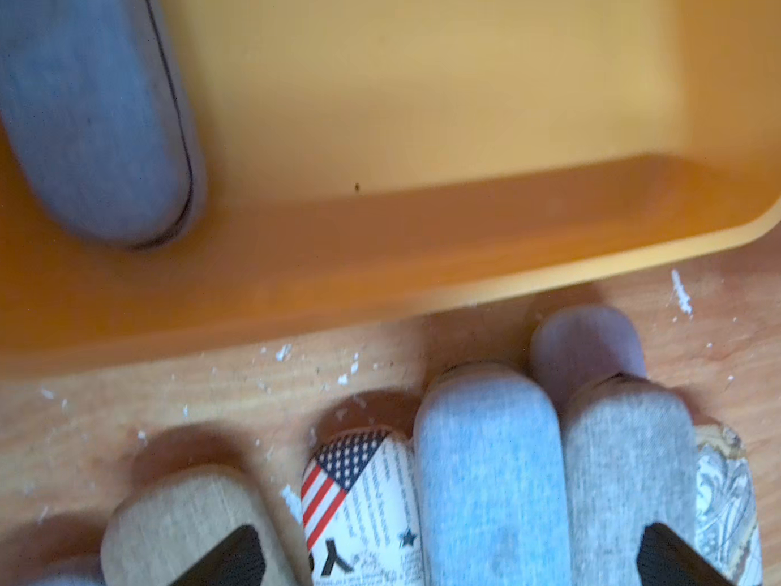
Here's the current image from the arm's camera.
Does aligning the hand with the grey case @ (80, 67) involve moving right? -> nope
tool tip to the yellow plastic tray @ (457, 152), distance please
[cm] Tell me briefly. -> Roughly 17.8 cm.
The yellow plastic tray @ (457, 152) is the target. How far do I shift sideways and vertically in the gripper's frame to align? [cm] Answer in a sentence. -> It's 0.7 cm to the right and 7.6 cm up.
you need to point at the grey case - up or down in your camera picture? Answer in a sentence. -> Shift up.
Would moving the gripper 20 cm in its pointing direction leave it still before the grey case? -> nope
